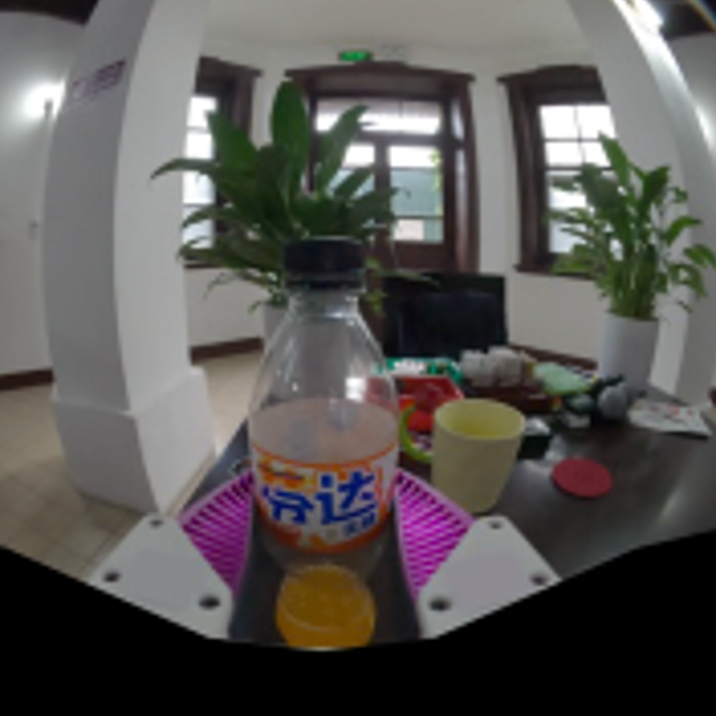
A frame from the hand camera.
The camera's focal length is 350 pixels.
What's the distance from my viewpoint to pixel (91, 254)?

Roughly 88.2 centimeters

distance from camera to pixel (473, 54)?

Roughly 261.1 centimeters

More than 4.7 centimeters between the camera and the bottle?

Yep

